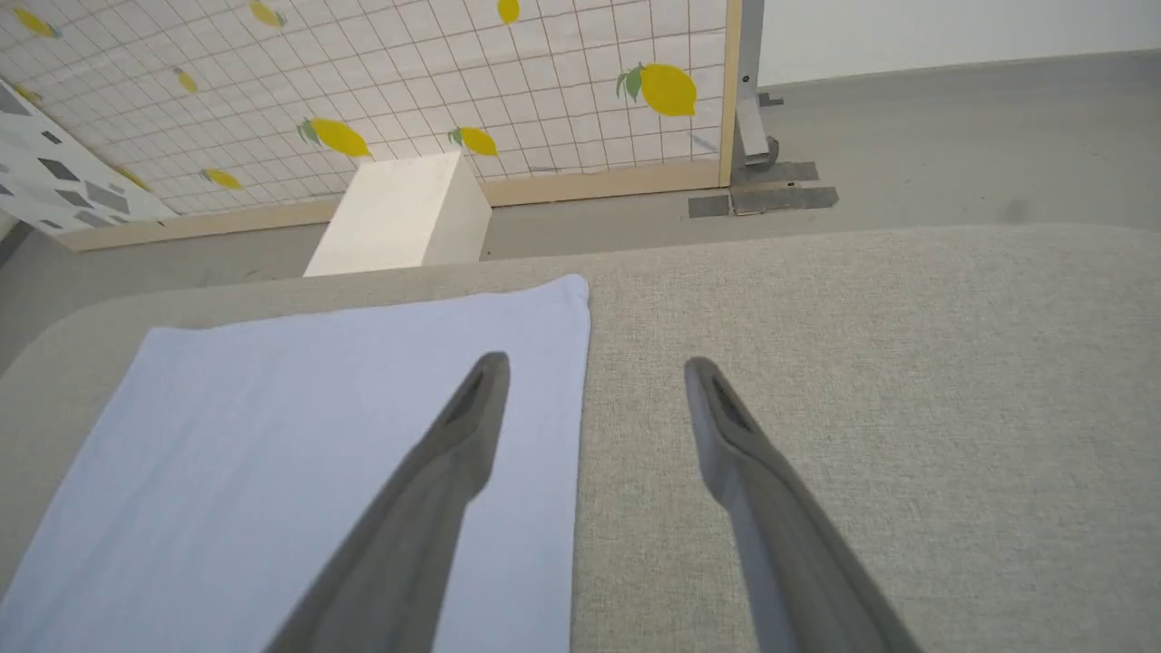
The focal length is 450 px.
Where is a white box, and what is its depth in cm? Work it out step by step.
Position in the image: (399, 214)
Edge pixels: (332, 218), (489, 204)
Size in the image = sqrt((489 - 332)^2 + (218 - 204)^2) = 158 px
Real size ≈ 28.9 cm
Depth = focal length * real size / size in the image = 450 * 28.9 / 158 = 82.3 cm
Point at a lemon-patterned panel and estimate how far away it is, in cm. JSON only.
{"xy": [407, 73], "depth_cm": 70.1}
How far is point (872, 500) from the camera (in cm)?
21.0
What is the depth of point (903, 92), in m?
0.835
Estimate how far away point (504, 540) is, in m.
0.233
